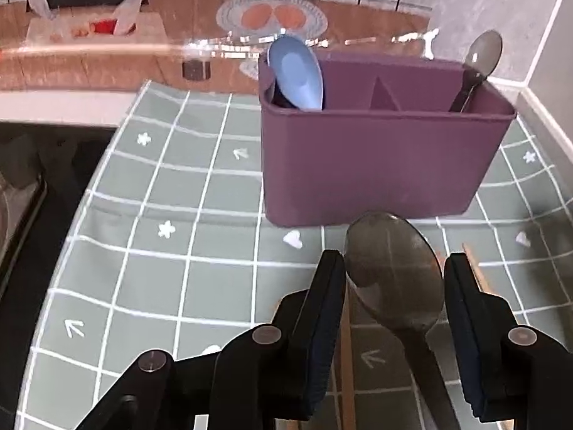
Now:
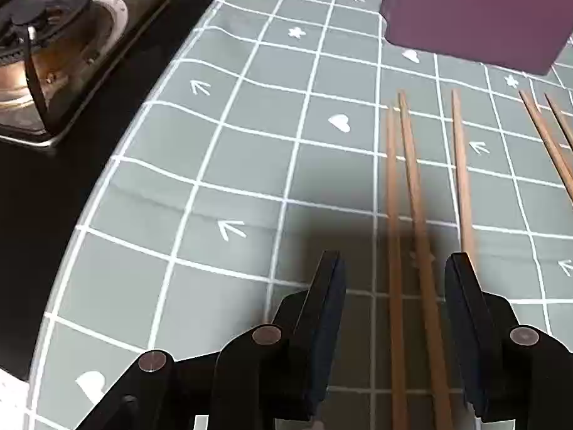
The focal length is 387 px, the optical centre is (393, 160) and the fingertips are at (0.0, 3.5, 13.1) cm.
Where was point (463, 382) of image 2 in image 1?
out of view
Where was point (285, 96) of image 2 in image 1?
[156, 327]
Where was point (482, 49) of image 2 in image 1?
[381, 201]
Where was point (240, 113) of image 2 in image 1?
[114, 357]
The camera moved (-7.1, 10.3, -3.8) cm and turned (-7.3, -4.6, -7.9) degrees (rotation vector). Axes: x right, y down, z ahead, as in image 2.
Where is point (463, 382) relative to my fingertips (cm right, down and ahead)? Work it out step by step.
Match in image 1: out of view, so can't triangulate
Estimated depth ≈ 15.9 cm
Right of the camera ≈ 3.3 cm
Down from the camera ≈ 10.5 cm
From the fingertips = (right, down, depth) − fingertips = (3.3, 10.5, 15.9) − (0.0, 3.5, 13.1) = (3.3, 7.0, 2.8) cm
Would the fingertips close on that exact spot? no
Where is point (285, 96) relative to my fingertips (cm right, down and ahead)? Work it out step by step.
Match in image 1: (156, 327)
Lens distortion: too large to triangulate
Estimated depth ≈ 25.4 cm
Right of the camera ≈ -7.3 cm
Down from the camera ≈ -4.3 cm
From the fingertips = (right, down, depth) − fingertips = (-7.3, -4.3, 25.4) − (0.0, 3.5, 13.1) = (-7.3, -7.8, 12.3) cm
Would the fingertips close on that exact spot? no
